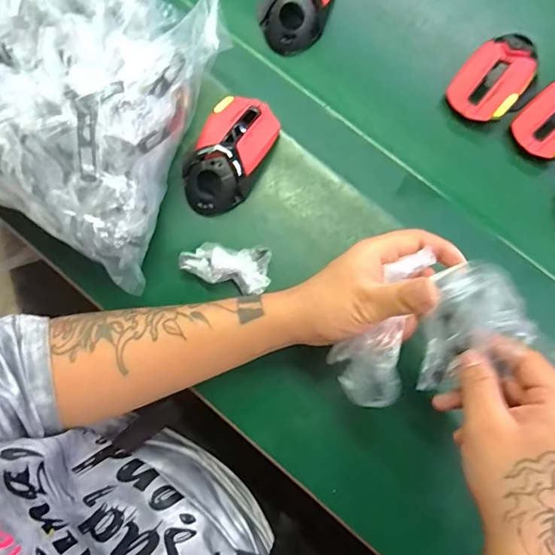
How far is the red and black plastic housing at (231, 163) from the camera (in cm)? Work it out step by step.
Edge pixels: (257, 99), (198, 214)
Actual size ≈ 12.7 cm
Apparent size = √((257 - 198)² + (214 - 99)²) = 129 px
Focal length ≈ 440 px
Distance from the camera = focal length × actual size / apparent size = 440 × 12.7 / 129 = 43.3 cm
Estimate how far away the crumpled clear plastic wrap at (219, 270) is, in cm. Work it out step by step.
Edge pixels: (178, 264), (268, 272)
Actual size ≈ 8.6 cm
Apparent size = √((268 - 178)² + (272 - 264)²) = 90 px
Distance from the camera = focal length × actual size / apparent size = 440 × 8.6 / 90 = 42.0 cm
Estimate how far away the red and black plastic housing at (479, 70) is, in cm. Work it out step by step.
Edge pixels: (526, 37), (463, 118)
Actual size ≈ 10.6 cm
Apparent size = √((526 - 463)² + (118 - 37)²) = 103 px
Distance from the camera = focal length × actual size / apparent size = 440 × 10.6 / 103 = 45.3 cm
